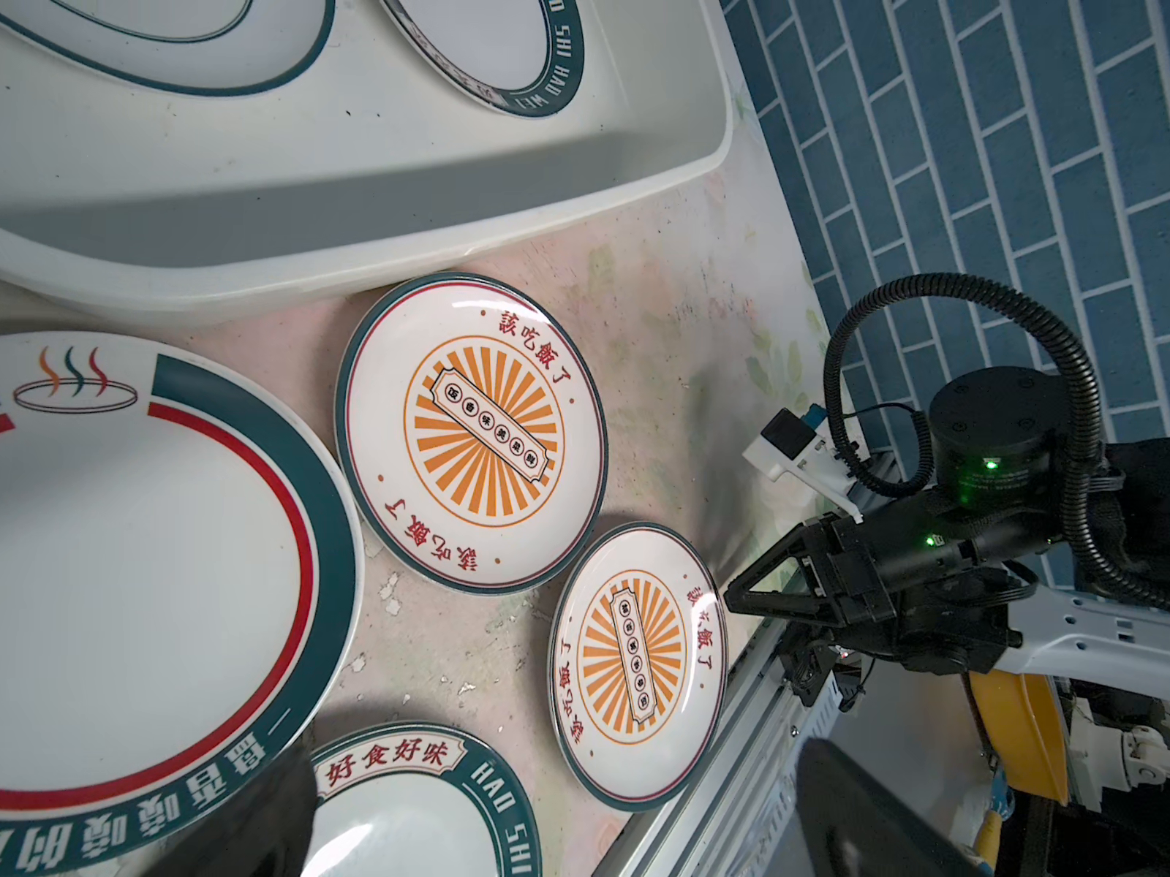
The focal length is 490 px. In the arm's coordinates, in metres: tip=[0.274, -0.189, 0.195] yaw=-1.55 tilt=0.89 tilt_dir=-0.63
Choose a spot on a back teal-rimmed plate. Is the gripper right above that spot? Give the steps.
Back teal-rimmed plate: pixel (84, 579)
Spot straight below the gripper: (328, 661)
Gap right in the picture ≈ -0.088 m
Gap up in the picture ≈ 0.035 m
Picture right, in the arm's axes = (cos(yaw), sin(yaw)) = (cos(-1.55), sin(-1.55)) = (0.021, -1.000)
Picture up, in the arm's axes = (-sin(yaw), cos(yaw)) = (1.000, 0.021)
Move = gap right · picture right + gap up · picture up = -0.088 · (0.021, -1.000) + 0.035 · (1.000, 0.021) = (0.033, 0.089) m
Goal = tip + move = (0.274, -0.189) + (0.033, 0.089) = (0.307, -0.100) m
Distance to move = √(0.033² + 0.089²) = 0.095 m
Lined up (within 0.02 m)? 0.095 ≥ 0.02, so no
